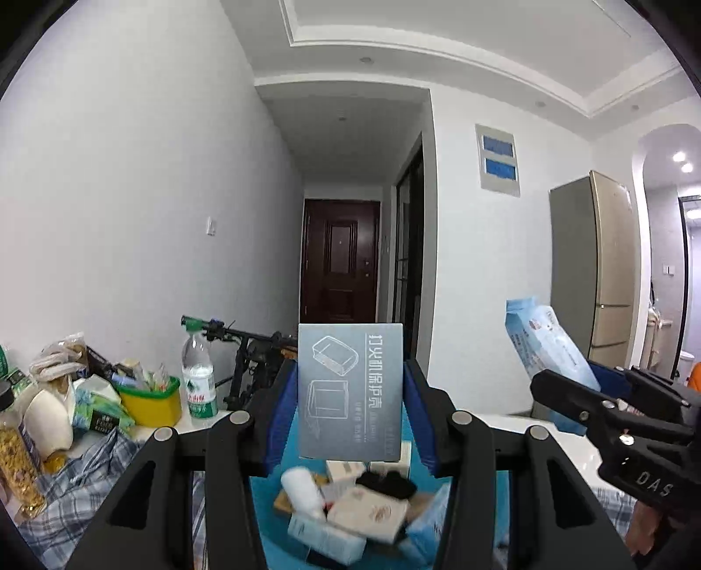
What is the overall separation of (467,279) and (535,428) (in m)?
1.673

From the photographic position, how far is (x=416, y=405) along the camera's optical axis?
8.9cm

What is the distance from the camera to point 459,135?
1.479 m

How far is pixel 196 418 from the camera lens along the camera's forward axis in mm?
437

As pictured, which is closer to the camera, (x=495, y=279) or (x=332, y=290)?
(x=495, y=279)

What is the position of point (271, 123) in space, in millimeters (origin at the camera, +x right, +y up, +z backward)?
(-756, 1645, -2121)

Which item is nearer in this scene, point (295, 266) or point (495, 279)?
point (495, 279)

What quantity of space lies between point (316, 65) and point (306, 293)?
309.9 cm

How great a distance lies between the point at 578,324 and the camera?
133.5cm

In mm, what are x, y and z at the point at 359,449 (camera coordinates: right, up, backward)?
(4, -66, -102)

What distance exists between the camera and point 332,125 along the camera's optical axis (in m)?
2.262

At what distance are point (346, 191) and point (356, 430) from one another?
4.166m

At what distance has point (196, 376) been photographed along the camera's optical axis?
43.2 centimetres

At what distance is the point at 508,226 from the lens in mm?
1555

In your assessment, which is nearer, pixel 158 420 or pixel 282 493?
pixel 282 493

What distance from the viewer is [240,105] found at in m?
1.390

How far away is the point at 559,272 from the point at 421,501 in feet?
6.519

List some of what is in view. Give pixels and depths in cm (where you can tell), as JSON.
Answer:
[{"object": "white bottle", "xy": [302, 487], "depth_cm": 26.3}, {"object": "yellow tub", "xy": [151, 401], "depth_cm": 39.2}, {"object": "blue plaid cloth", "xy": [88, 474]}, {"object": "blue basin", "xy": [263, 518], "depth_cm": 23.1}, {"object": "water bottle", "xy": [198, 377]}, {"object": "flat grey box", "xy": [351, 390], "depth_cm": 11.0}]
